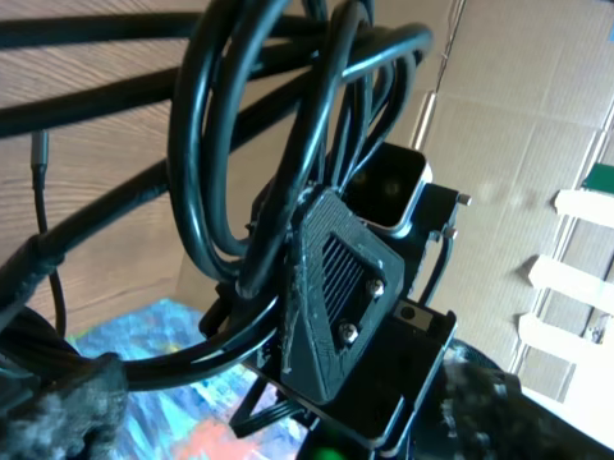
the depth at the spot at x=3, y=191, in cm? 48.6 cm.
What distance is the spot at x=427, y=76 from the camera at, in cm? 81.9 cm.
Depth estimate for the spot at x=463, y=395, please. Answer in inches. 3.5 in.
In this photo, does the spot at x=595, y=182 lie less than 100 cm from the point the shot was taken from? Yes.
